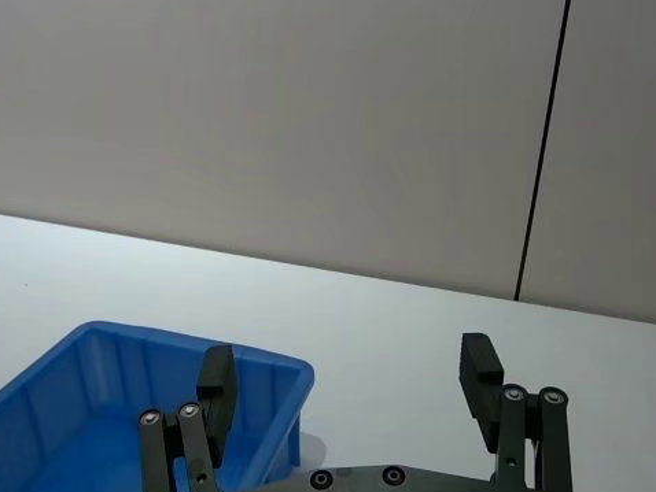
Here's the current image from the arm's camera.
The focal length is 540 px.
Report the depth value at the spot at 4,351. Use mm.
486 mm

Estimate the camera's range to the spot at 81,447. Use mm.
384 mm

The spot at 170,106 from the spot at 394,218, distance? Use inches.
11.1 in

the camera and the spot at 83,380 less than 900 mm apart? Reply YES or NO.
YES

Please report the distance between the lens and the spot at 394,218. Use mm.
582 mm

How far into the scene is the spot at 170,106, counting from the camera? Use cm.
60.7 cm

